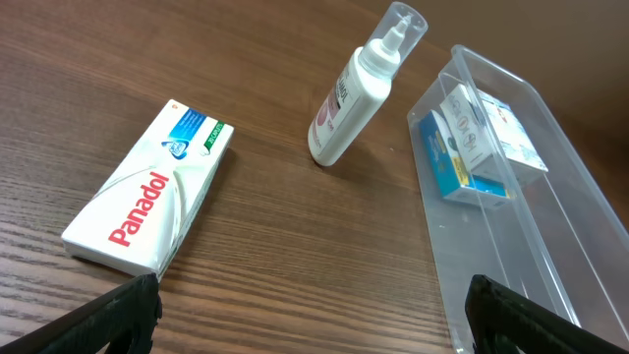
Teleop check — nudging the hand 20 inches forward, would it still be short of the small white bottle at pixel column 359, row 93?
No
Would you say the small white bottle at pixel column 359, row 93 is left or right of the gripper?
It's right for the small white bottle at pixel column 359, row 93.
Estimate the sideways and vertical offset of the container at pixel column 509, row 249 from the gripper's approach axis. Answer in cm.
To line the gripper up with the container at pixel column 509, row 249 in its own frame, it should move 13.7 centimeters right and 7.1 centimeters down.
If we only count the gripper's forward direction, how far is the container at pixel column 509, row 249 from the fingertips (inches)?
Approximately 4.2 inches.
